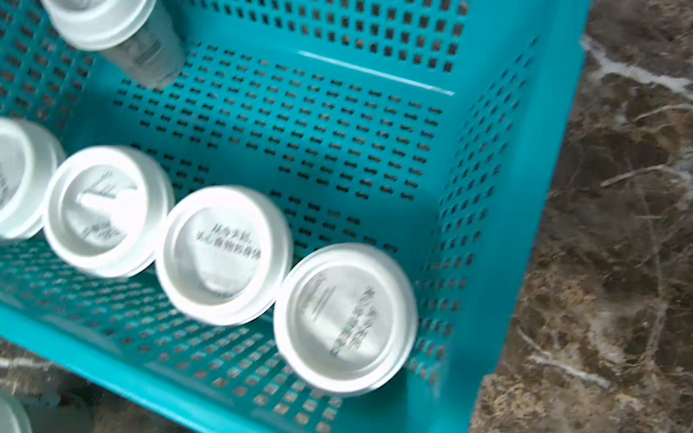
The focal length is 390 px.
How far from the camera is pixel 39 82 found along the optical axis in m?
0.282

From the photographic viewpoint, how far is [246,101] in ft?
1.022

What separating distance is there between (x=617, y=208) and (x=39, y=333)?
34.0 centimetres

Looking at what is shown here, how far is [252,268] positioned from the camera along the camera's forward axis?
0.205 m

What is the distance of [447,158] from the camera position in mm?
283

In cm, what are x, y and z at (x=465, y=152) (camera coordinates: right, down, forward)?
(7.4, -3.6, 25.3)

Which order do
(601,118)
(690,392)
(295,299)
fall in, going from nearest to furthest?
(295,299), (690,392), (601,118)

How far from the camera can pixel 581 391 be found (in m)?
0.244

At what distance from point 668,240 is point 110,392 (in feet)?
1.295

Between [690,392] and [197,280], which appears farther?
[690,392]

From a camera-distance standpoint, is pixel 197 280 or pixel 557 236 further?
pixel 557 236

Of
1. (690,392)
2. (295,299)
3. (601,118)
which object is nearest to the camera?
(295,299)

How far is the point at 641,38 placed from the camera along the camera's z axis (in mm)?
296

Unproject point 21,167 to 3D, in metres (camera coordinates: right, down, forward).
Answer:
(-0.195, -0.027, 0.229)

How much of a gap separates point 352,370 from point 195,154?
20.4 centimetres

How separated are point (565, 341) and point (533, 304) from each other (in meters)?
0.028

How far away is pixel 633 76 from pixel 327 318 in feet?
0.882

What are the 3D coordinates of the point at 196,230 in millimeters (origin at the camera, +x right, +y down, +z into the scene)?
(-82, 8, 209)

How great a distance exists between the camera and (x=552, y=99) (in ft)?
0.586

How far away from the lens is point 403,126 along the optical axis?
299 mm

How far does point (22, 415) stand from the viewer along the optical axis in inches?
8.14

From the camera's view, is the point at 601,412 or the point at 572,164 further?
the point at 572,164

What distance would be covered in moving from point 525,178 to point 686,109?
19.6 centimetres
